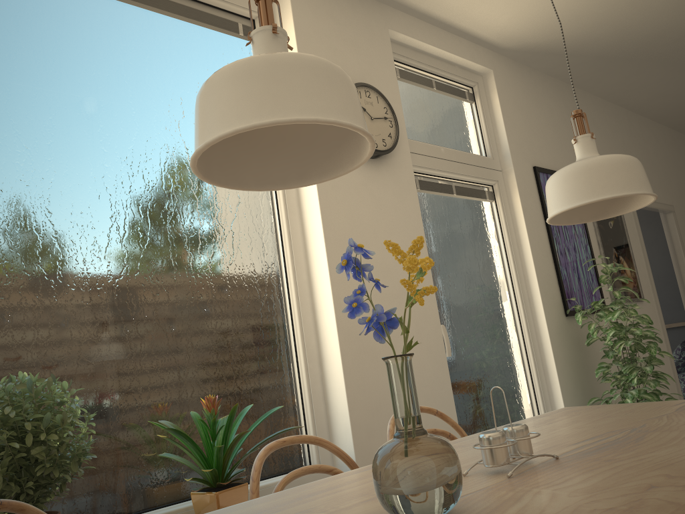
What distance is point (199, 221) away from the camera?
2.37 m

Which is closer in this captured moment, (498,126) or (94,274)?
(94,274)

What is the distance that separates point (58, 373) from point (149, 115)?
1039mm

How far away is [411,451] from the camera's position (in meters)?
0.75

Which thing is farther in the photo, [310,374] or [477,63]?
[477,63]

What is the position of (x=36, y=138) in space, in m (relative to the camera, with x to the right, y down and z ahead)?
(-1.05, -0.39, 2.03)

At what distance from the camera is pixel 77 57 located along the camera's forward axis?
7.22 ft

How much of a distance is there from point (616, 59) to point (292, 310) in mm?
3299

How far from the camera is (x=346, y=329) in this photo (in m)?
2.50

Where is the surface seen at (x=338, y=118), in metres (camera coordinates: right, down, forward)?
(0.00, -0.15, 0.66)

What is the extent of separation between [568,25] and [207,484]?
11.2ft

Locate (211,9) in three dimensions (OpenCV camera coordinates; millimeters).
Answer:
(-591, -1100, 2680)

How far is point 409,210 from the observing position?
9.74 ft

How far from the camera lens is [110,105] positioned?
2241 millimetres

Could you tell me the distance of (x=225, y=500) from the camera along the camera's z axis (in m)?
1.87

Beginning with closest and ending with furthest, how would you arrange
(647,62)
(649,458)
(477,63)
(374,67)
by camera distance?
(649,458)
(374,67)
(477,63)
(647,62)

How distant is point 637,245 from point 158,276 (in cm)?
397

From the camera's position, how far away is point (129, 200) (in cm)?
220

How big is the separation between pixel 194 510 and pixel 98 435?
0.42 m

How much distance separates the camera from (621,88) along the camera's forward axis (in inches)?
191

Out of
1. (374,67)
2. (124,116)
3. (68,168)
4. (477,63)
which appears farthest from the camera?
(477,63)

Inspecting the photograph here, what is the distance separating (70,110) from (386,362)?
5.92 ft

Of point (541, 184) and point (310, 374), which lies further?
point (541, 184)
